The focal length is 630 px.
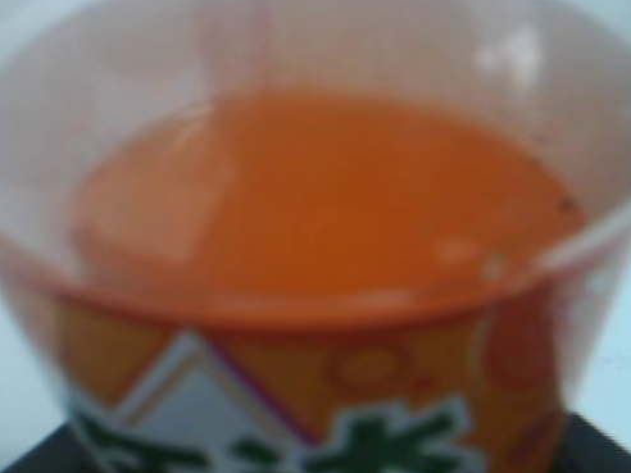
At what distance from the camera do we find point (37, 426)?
216 mm

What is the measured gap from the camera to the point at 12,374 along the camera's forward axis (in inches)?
9.12

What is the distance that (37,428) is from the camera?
0.216 meters

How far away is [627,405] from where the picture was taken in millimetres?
217

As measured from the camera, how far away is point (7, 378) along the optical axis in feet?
0.757

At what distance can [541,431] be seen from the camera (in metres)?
0.091

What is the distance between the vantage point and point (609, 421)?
0.700ft

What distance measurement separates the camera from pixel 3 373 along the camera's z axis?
0.762 feet

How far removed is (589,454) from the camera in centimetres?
8.4
